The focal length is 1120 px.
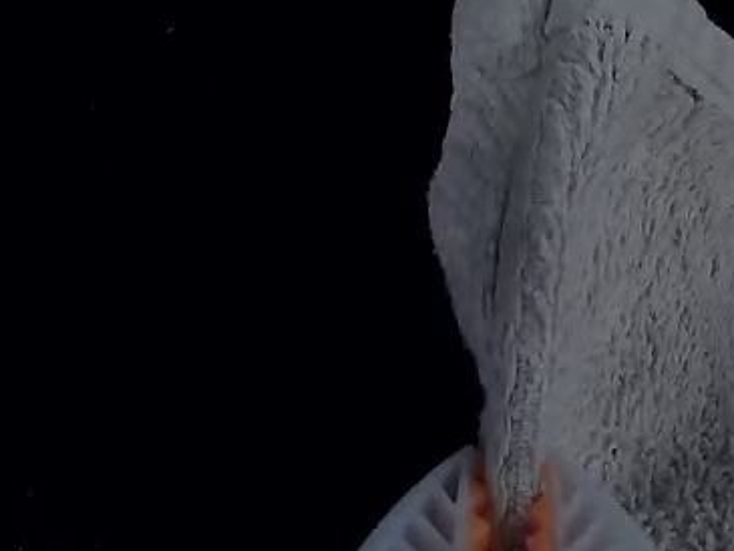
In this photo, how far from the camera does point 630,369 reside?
0.146 meters

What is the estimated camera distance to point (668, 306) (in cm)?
14.8

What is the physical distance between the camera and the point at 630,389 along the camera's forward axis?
146mm

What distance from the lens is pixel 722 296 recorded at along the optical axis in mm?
150

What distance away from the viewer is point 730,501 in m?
0.146

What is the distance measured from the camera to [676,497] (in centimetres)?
14.5

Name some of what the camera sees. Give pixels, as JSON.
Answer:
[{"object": "towel", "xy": [626, 252]}]

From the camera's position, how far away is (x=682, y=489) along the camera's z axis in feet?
0.479

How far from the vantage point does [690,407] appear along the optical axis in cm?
14.8
